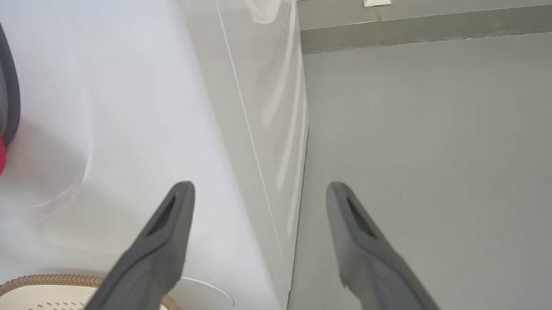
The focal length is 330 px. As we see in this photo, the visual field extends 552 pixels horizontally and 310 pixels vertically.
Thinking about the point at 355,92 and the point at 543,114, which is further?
the point at 355,92

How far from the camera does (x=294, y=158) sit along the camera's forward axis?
526 mm

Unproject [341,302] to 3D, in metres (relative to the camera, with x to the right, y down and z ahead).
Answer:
(0.091, 0.207, 0.466)

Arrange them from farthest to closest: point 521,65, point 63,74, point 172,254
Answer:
point 521,65, point 63,74, point 172,254

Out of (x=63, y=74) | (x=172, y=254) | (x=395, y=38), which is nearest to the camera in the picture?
(x=172, y=254)

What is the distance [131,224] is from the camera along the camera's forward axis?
306 millimetres

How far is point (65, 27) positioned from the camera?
182 mm

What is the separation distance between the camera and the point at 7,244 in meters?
0.381

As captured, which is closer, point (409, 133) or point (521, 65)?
point (409, 133)

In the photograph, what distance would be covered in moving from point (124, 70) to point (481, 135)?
68.4 centimetres

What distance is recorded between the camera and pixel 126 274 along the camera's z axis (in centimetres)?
7.0

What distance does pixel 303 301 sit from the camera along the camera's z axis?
471 millimetres

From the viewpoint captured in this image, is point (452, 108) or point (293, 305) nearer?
point (293, 305)

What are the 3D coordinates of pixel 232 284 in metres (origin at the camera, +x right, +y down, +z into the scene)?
(-0.049, 0.146, 0.365)

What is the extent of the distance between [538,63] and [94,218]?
988 millimetres

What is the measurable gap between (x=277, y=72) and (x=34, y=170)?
276 mm

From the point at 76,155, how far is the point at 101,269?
19.8 centimetres

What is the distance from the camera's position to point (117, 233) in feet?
1.054

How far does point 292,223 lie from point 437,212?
241 millimetres

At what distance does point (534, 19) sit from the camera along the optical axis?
0.900 meters

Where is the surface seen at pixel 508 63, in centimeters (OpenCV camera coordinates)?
(55.8, -21.9, 83.7)

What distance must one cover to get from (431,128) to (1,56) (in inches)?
27.79

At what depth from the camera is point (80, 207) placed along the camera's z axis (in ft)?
0.971
